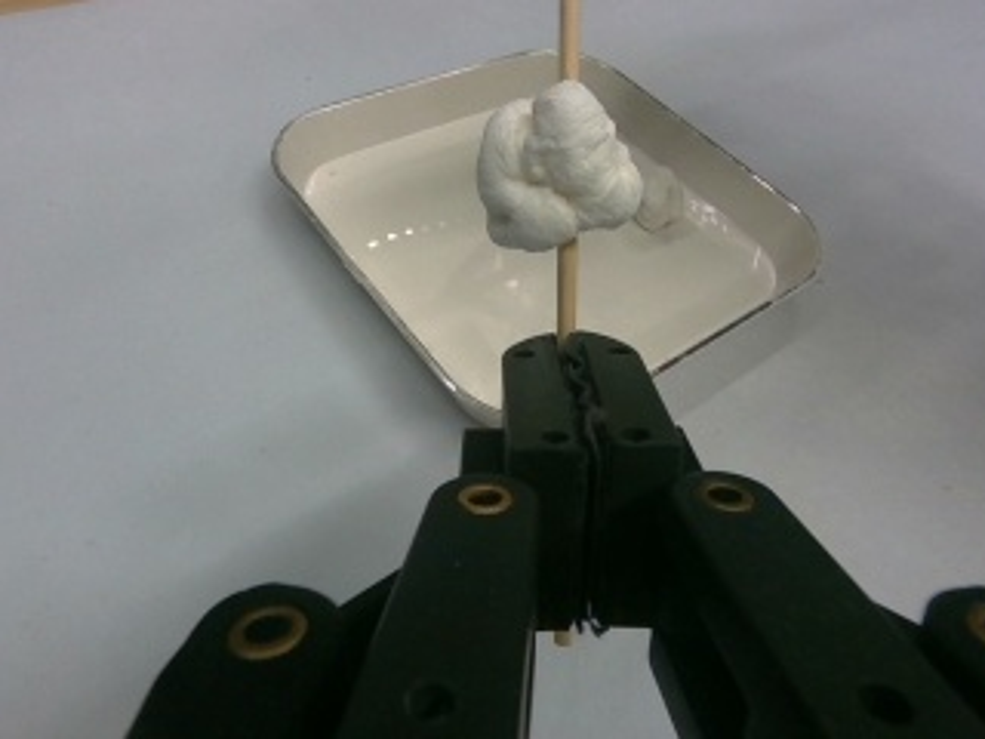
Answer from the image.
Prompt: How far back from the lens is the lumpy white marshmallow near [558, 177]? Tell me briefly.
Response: The distance between the lens and the lumpy white marshmallow near [558, 177] is 11 cm.

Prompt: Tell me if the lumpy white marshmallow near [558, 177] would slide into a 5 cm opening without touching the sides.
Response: yes

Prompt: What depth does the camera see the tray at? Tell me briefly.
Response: Looking through the camera, the tray is about 25 cm away.

